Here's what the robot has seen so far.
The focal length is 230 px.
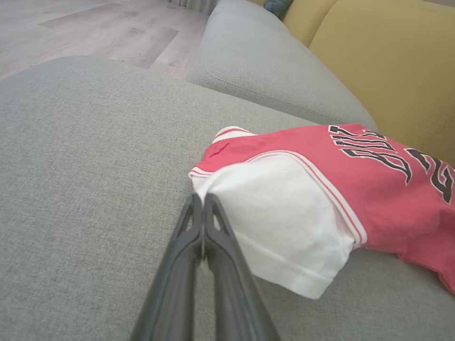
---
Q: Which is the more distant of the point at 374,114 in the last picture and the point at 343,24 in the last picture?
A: the point at 343,24 in the last picture
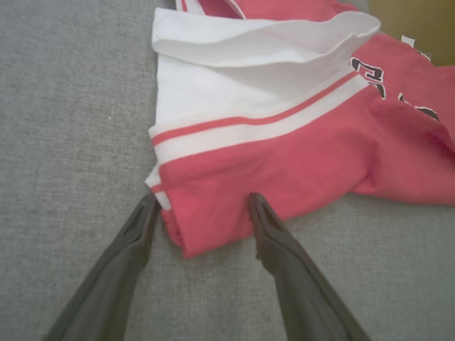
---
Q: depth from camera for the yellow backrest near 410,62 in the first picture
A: 28.9 inches
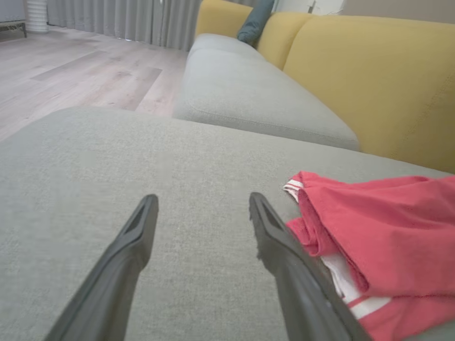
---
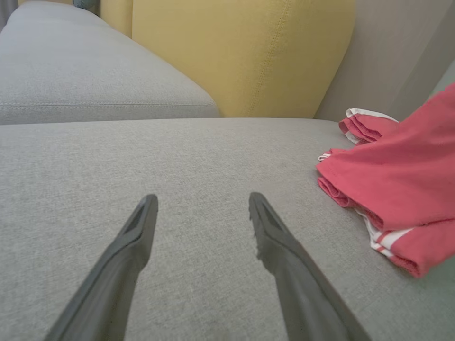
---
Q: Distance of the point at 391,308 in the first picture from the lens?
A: 7.6 inches
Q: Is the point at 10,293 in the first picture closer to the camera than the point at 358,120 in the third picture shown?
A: yes
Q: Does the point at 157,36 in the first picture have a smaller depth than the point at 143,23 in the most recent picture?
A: no
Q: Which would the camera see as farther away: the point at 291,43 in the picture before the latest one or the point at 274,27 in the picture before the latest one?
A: the point at 274,27 in the picture before the latest one
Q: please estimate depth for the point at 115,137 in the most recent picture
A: 10.8 inches
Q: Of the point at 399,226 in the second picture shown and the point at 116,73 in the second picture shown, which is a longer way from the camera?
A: the point at 399,226 in the second picture shown
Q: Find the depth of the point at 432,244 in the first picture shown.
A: 9.0 inches
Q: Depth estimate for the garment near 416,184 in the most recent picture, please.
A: 9.8 inches
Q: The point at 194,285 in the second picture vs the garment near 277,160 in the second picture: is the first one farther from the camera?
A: no
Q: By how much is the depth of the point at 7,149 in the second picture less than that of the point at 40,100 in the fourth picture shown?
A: 12.4 inches
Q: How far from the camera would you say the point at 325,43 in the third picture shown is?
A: 45.0 inches
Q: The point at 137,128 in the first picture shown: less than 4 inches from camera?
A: no
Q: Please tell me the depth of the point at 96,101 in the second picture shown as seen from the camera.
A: 4.0 inches
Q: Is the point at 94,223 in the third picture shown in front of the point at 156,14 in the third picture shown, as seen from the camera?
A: yes
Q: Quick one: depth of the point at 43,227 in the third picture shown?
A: 7.3 inches
